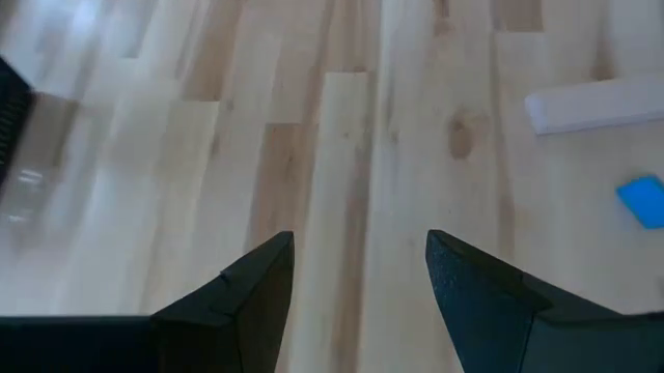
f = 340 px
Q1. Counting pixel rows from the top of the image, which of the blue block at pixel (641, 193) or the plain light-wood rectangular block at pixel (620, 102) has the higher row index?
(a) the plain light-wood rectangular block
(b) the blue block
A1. (b)

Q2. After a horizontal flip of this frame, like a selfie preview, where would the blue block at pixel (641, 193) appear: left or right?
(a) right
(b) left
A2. (b)

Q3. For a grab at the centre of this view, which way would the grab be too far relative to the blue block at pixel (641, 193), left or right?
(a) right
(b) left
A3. (b)

